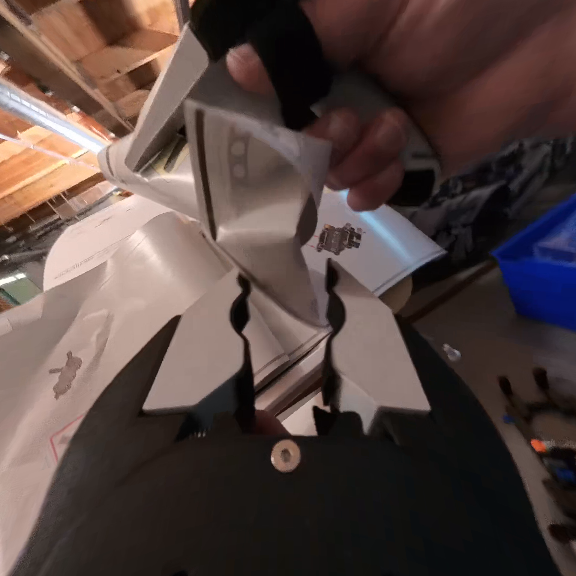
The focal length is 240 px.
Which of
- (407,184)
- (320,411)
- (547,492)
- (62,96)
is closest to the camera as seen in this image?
(407,184)

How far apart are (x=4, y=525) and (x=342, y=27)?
0.347 metres

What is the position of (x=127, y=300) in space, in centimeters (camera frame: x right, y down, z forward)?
(-14.9, 1.2, 22.4)

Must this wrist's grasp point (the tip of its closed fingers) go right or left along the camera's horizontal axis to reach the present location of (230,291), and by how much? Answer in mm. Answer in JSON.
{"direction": "left", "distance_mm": 25}

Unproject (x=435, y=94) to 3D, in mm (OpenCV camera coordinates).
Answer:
(53, -69, 87)

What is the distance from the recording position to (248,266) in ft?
0.322

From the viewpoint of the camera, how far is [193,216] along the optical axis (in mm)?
137

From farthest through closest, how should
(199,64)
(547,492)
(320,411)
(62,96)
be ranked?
(62,96), (320,411), (547,492), (199,64)

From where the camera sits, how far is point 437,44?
0.237 feet

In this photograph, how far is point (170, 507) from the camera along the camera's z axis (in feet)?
0.139

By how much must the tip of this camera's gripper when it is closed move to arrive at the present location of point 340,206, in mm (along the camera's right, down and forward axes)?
(60, -78, 125)

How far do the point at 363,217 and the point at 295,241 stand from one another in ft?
0.702

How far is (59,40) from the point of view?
274.6 cm

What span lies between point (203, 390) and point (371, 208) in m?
0.117

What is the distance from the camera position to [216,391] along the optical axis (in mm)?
65

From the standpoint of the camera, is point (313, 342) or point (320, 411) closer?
point (313, 342)

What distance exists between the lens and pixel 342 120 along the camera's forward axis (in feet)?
0.321

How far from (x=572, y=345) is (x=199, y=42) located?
1.415 ft

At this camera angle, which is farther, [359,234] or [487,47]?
[359,234]

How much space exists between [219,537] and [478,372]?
365 mm

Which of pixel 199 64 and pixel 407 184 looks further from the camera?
pixel 407 184

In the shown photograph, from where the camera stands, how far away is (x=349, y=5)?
69 millimetres

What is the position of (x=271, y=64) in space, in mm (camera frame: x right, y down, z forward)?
(-5, -72, 78)

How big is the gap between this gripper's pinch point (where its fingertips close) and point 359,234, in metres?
0.136

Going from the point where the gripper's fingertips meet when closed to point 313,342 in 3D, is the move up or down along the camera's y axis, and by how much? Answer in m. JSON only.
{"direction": "down", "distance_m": 0.063}

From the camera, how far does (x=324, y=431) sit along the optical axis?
316 millimetres

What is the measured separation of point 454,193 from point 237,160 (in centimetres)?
45.0
